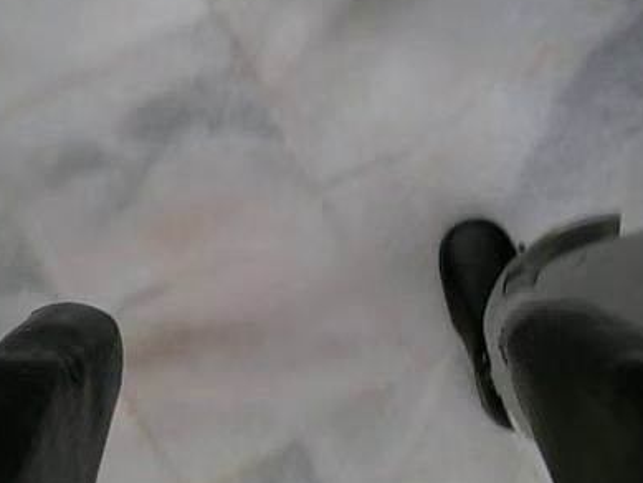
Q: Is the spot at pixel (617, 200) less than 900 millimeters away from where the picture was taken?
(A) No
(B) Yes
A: B
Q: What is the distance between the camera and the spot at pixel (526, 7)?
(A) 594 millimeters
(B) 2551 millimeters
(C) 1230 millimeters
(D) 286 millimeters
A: A
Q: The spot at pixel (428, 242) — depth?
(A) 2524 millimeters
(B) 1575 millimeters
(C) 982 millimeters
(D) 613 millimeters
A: D
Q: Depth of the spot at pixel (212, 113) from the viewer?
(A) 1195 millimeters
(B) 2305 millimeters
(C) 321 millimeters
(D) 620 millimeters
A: D
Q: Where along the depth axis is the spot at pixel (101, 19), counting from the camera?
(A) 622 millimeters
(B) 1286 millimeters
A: A
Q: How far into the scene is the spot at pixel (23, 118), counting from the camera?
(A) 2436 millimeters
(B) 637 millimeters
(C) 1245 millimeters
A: B
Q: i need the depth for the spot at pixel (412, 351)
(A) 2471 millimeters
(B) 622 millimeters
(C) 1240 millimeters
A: B
